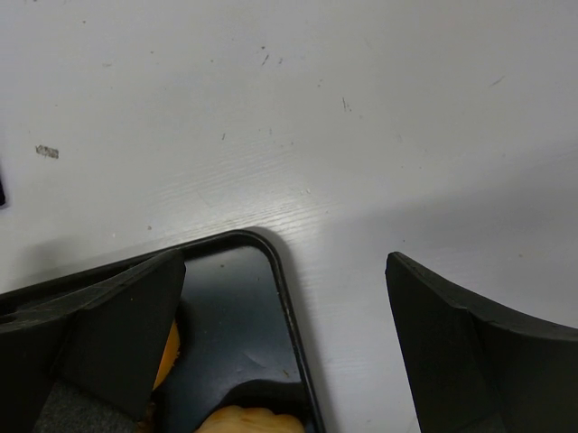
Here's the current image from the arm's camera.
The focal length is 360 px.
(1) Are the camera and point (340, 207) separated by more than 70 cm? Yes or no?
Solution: no
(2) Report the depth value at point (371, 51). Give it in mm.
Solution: I'd say 303 mm.
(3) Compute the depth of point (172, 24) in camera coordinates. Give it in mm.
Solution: About 342 mm from the camera.
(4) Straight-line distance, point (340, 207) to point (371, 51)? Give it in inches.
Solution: Looks like 5.4 in.
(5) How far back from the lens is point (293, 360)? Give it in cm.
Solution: Depth: 32.2 cm.
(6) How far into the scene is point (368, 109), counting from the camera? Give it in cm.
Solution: 30.4 cm.
